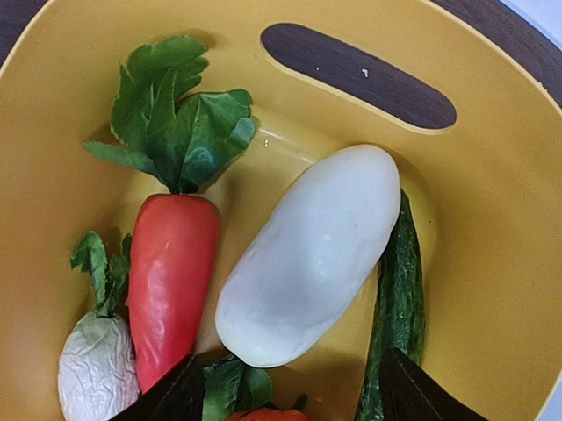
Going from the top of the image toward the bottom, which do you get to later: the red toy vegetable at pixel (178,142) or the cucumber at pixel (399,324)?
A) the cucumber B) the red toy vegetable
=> A
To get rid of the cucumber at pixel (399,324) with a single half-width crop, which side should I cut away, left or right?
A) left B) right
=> B
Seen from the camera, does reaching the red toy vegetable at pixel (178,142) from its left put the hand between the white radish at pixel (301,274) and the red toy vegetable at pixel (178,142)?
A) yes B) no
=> B
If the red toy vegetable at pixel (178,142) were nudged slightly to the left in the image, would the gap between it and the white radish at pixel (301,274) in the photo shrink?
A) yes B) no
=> B
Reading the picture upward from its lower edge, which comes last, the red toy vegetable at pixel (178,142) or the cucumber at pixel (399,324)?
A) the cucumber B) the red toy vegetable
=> B
